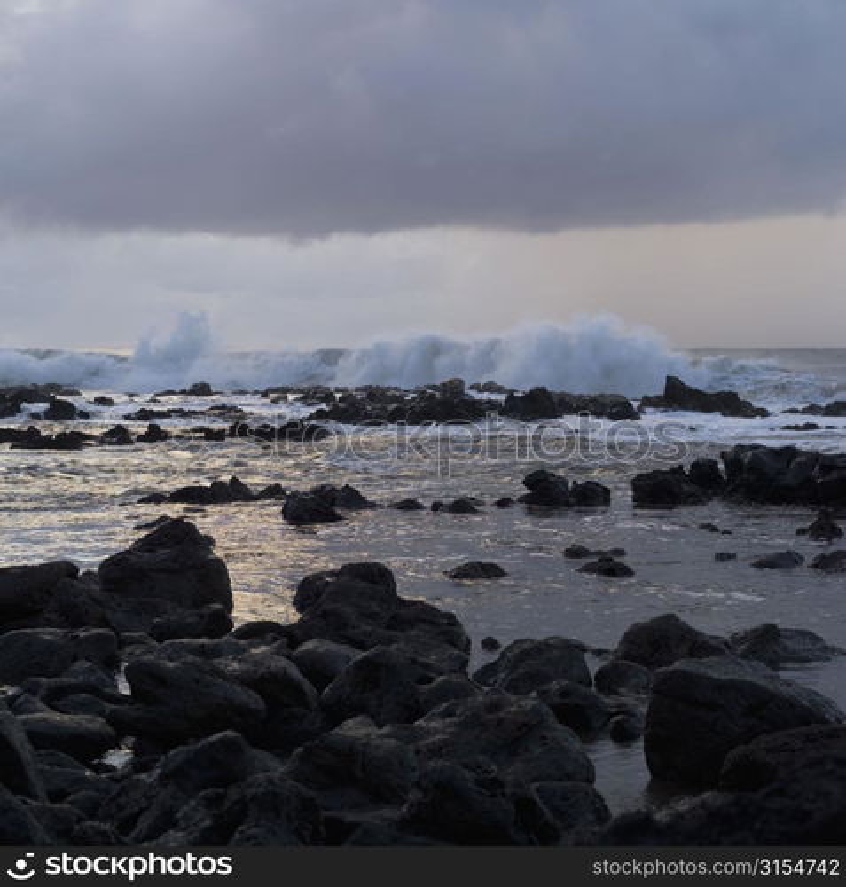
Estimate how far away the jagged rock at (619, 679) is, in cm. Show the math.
Edge pixels: (593, 677), (652, 677)
True span ≈ 39.2 cm
Apparent span = 652 − 593 = 59 px
Focal length ≈ 1270 px
Depth = focal length × true span ÷ apparent span = 1270 × 39.2 ÷ 59 = 843.8 cm
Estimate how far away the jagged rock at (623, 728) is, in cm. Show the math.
Edge pixels: (608, 728), (642, 728)
True span ≈ 20.0 cm
Apparent span = 642 − 608 = 34 px
Depth = focal length × true span ÷ apparent span = 1270 × 20.0 ÷ 34 = 747.1 cm
